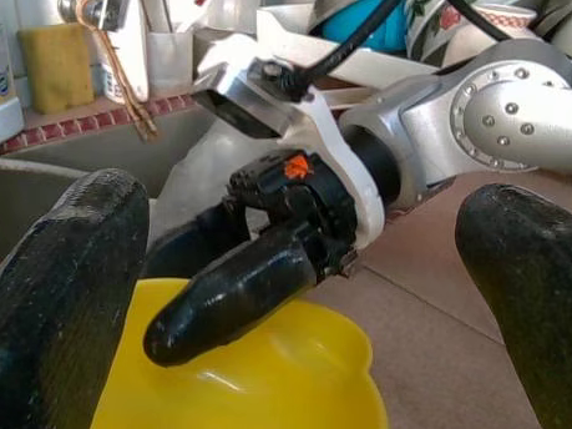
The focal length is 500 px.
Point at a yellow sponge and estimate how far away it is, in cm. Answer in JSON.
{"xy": [55, 49], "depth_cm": 54.1}
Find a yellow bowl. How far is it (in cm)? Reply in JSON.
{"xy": [237, 423], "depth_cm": 19.9}
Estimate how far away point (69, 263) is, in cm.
6.7
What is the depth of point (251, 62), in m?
0.215
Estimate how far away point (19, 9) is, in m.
0.531
